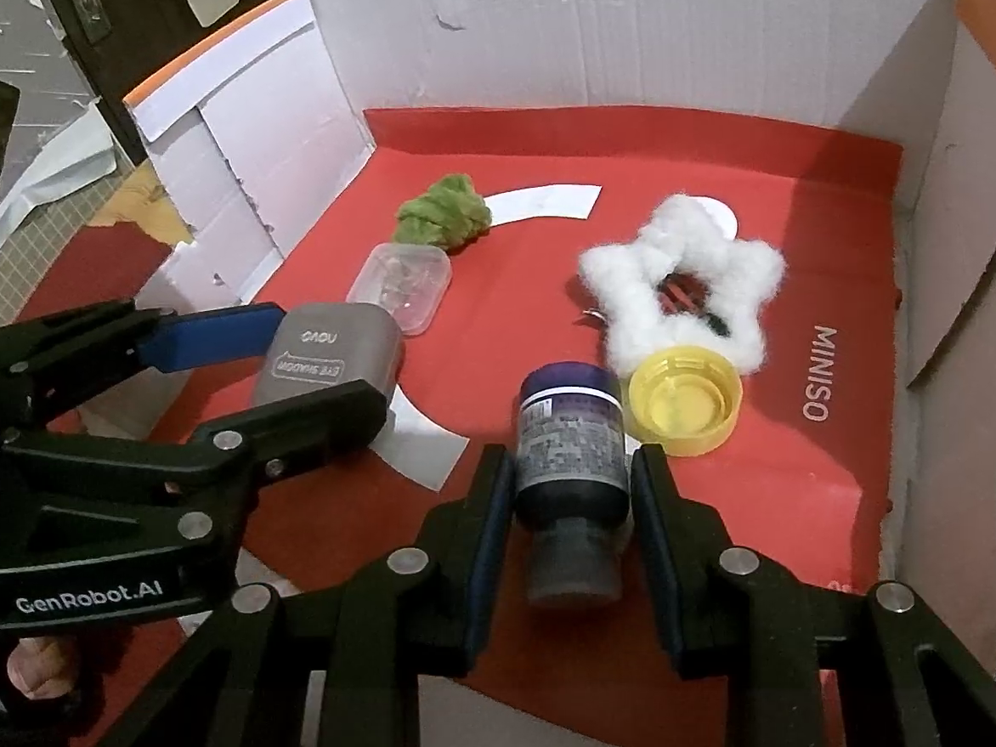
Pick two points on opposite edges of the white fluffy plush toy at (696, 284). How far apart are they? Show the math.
Physical size ≈ 6.0 cm
Endpoints: (588, 287), (779, 283)
Apparent size = √((779 - 588)² + (287 - 283)²) = 191 px
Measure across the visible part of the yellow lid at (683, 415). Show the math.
Physical size ≈ 3.0 cm
Endpoints: (681, 455), (687, 346)
Apparent size = √((687 - 681)² + (455 - 346)²) = 109 px
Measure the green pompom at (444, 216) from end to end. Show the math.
Physical size ≈ 3.5 cm
Endpoints: (400, 243), (479, 195)
Apparent size = √((479 - 400)² + (243 - 195)²) = 92 px
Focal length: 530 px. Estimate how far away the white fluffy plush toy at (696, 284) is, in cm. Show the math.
Depth = focal length × physical size / apparent size = 530 × 6.0 / 191 = 16.6 cm
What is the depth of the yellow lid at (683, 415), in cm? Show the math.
Depth = focal length × physical size / apparent size = 530 × 3.0 / 109 = 14.6 cm
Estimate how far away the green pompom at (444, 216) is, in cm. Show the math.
Depth = focal length × physical size / apparent size = 530 × 3.5 / 92 = 20.2 cm
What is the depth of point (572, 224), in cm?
20.5
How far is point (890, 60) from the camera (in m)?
0.138
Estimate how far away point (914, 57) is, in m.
0.131
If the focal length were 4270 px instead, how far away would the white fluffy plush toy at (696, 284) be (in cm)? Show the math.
Depth = focal length × physical size / apparent size = 4270 × 6.0 / 191 = 134.1 cm
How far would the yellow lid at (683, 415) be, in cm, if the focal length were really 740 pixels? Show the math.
Depth = focal length × physical size / apparent size = 740 × 3.0 / 109 = 20.4 cm
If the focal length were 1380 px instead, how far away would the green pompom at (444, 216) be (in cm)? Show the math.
Depth = focal length × physical size / apparent size = 1380 × 3.5 / 92 = 52.5 cm
